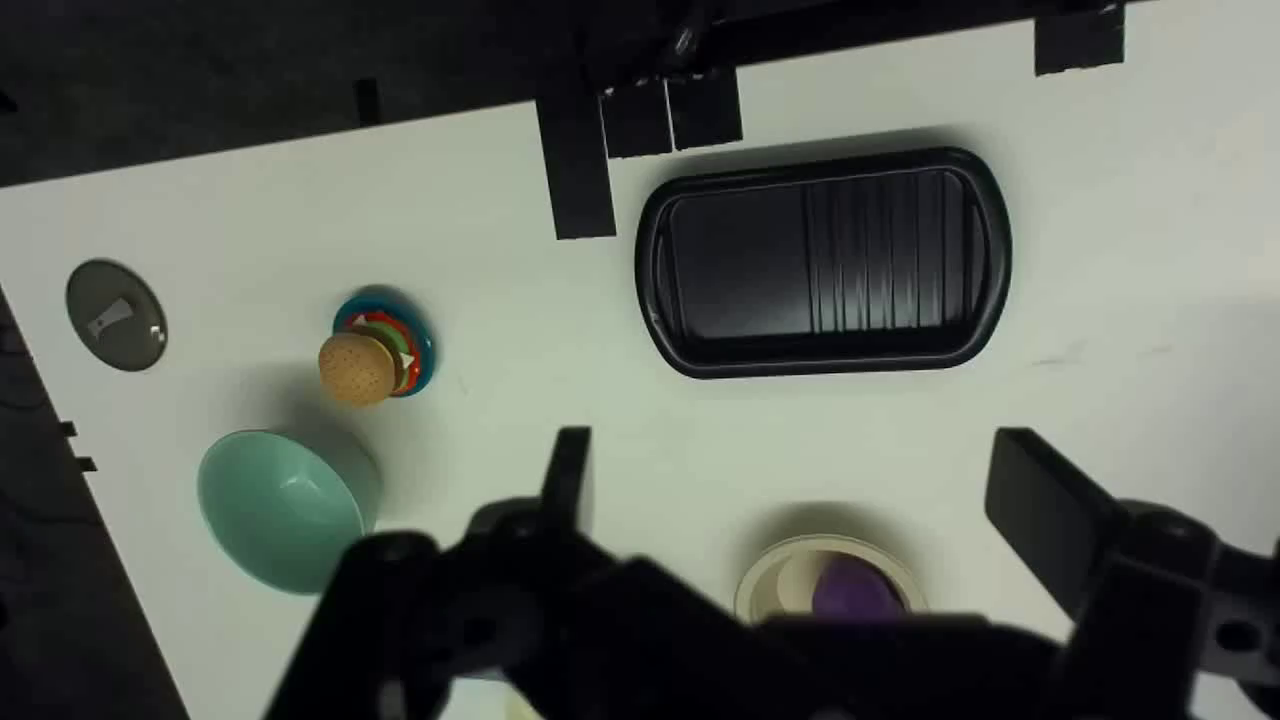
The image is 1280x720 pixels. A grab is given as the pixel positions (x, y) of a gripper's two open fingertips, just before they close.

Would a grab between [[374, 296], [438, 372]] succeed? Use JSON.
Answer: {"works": false, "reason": "slips"}

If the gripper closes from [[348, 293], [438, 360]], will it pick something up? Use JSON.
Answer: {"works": false, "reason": "slips"}

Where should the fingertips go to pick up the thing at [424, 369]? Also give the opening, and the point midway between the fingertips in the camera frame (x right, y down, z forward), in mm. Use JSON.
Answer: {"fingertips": [[323, 333], [409, 401]], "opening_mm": 90, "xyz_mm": [-232, 3, 615]}

